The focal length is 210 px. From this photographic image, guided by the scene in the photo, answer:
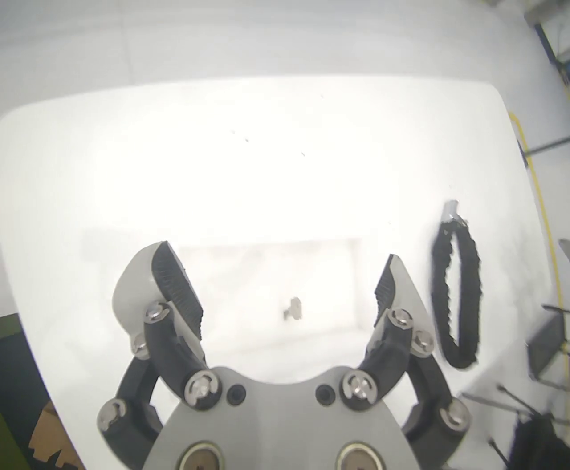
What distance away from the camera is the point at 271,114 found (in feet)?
0.957

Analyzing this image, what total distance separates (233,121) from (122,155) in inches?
5.45

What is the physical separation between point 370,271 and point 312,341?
13.4 cm

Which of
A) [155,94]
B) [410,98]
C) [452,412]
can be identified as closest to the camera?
[452,412]

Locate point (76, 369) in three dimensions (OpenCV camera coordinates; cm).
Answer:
(-20.9, 12.8, 20.0)

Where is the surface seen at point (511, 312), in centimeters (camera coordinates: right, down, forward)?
(50.4, 14.9, 42.4)

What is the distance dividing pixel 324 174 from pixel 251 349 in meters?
0.252

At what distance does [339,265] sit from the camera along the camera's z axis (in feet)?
0.951

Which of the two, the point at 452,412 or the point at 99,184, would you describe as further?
the point at 99,184

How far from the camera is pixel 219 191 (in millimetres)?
261

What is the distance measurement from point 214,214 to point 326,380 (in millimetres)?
230

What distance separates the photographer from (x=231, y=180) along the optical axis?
0.267 m

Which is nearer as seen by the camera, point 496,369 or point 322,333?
point 322,333

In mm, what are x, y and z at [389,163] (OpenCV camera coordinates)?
(182, -136, 350)

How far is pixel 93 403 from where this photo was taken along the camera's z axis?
202 mm

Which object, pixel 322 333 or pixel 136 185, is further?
pixel 322 333

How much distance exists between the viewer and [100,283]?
8.42 inches

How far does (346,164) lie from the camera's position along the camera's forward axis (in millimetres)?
322

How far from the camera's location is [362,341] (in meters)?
0.300

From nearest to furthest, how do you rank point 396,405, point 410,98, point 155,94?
1. point 155,94
2. point 396,405
3. point 410,98

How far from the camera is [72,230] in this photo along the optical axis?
0.210 meters

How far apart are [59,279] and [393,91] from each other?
0.555 metres

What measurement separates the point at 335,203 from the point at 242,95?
0.645ft
